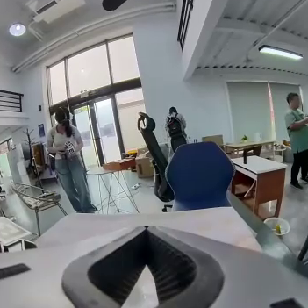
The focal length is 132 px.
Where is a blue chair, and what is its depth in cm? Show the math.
Pixel: (199, 177)
Opposite edges: (167, 178), (234, 172)
Size in the image = sqrt((234 - 167)^2 + (178 - 172)^2) = 67 px
Real size ≈ 44.2 cm
Distance = focal length * real size / size in the image = 132 * 44.2 / 67 = 87.1 cm
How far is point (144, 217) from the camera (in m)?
0.410
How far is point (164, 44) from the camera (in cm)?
304.4
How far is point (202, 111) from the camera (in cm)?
332.6
